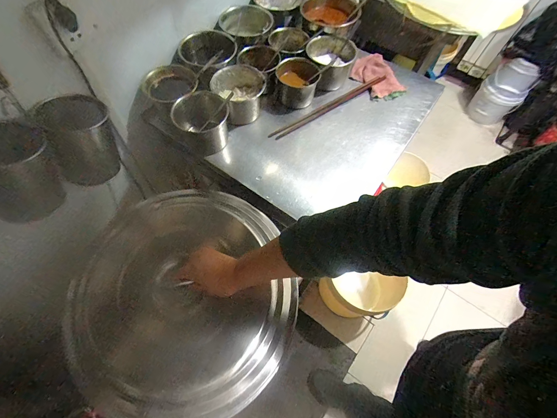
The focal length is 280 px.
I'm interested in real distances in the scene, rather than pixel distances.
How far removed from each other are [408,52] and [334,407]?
1.352m

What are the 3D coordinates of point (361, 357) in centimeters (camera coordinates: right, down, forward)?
(36.6, 66.6, 127.7)

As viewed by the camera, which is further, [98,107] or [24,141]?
[98,107]

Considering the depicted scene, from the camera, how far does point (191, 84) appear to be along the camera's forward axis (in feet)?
2.484

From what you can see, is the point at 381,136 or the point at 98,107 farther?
the point at 381,136

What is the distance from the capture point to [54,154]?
563 millimetres

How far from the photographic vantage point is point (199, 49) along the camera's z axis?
2.520 ft

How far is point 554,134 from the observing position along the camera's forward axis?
66.92 inches

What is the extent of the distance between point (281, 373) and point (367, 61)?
1.213 meters

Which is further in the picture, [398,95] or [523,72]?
[523,72]

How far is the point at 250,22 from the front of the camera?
33.90 inches

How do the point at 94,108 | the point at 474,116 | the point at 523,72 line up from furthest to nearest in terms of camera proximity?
1. the point at 474,116
2. the point at 523,72
3. the point at 94,108

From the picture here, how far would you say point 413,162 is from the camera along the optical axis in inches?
54.61

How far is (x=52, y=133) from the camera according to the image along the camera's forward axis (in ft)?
1.801

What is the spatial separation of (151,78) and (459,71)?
2.115 m

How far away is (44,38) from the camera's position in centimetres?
48.9

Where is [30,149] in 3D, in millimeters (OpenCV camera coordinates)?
(-498, -119, 533)

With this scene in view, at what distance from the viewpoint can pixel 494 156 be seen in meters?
1.910

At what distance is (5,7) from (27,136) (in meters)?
0.213

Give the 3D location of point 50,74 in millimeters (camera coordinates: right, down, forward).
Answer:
(-449, -265, 527)

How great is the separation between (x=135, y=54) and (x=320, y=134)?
0.499 m

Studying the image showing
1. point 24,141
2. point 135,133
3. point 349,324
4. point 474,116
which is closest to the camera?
point 24,141

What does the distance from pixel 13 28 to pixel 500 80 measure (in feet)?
7.312
